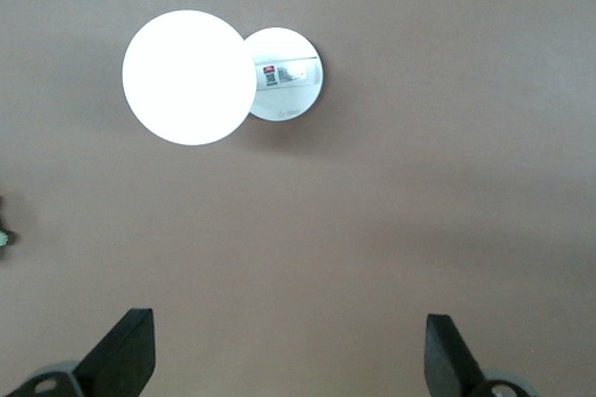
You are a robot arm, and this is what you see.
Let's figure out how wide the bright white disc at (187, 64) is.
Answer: Something like 11.3 centimetres.
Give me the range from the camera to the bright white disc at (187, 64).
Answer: Roughly 40.1 centimetres from the viewpoint.
